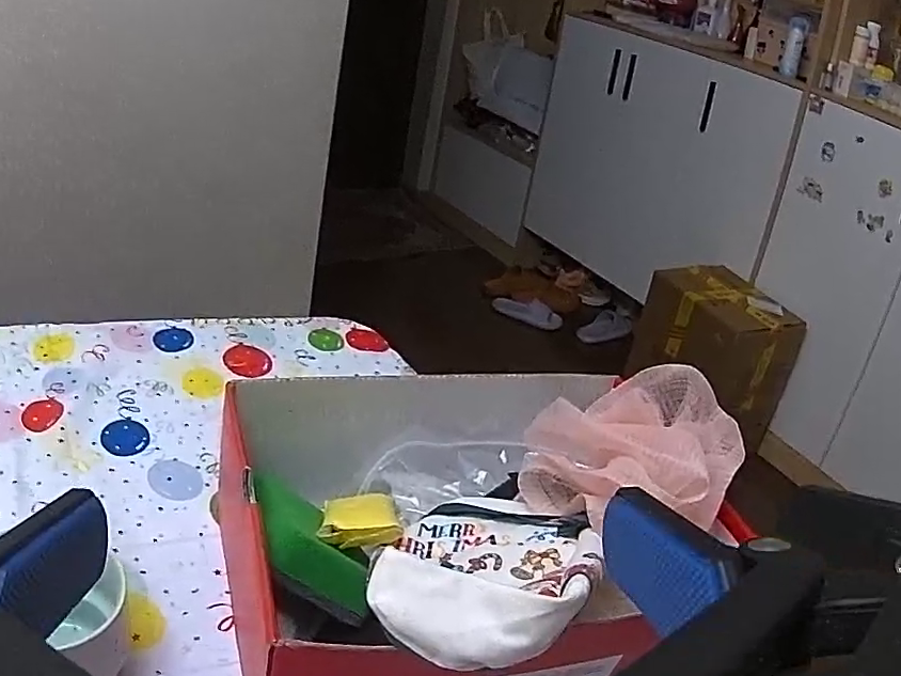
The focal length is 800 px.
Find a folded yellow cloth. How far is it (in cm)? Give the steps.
Position in the image: (360, 519)
Endpoints: (320, 521), (401, 521)
Size in pixels = 401 - 320 = 81 px
Real size ≈ 4.3 cm
Depth = focal length * real size / size in pixels = 800 * 4.3 / 81 = 42.5 cm
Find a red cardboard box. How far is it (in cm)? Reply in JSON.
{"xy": [365, 674], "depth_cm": 32.6}
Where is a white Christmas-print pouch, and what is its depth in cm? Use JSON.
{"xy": [472, 588], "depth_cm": 30.4}
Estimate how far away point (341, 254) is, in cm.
287.3
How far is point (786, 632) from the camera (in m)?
0.075
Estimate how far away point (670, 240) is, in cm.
227.2
